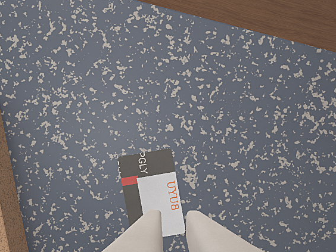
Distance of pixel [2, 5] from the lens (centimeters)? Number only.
27.0
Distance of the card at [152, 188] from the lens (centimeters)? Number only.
27.6
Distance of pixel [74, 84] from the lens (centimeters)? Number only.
27.3
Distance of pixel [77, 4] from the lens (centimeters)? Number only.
27.0
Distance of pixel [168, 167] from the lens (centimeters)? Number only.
27.6
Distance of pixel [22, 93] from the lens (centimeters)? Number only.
27.3
